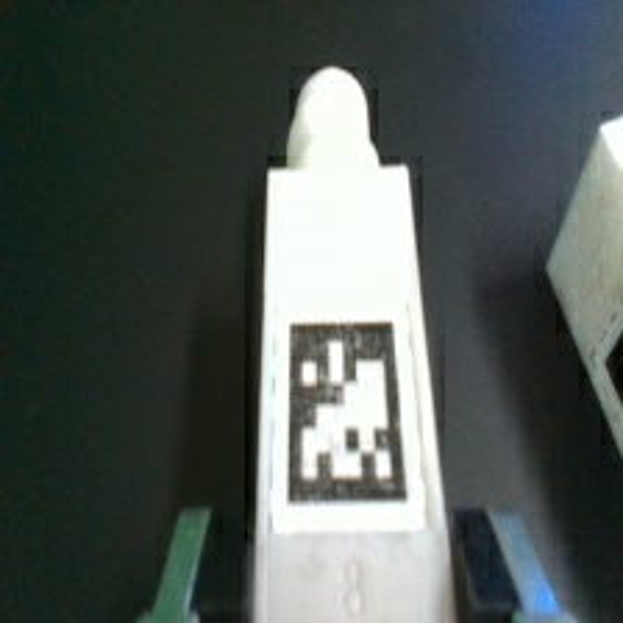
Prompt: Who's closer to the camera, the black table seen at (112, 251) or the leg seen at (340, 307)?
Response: The leg

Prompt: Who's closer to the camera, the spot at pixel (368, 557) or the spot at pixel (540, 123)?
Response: The spot at pixel (368, 557)

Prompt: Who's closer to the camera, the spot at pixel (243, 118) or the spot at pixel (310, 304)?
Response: The spot at pixel (310, 304)

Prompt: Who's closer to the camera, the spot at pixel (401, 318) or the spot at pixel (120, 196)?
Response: The spot at pixel (401, 318)

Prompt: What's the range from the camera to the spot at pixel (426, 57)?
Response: Approx. 15.3 centimetres

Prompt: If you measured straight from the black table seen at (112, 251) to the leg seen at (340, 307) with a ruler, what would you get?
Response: Approx. 8.1 centimetres

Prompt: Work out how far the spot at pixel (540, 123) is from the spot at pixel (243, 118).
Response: Approx. 9.6 centimetres

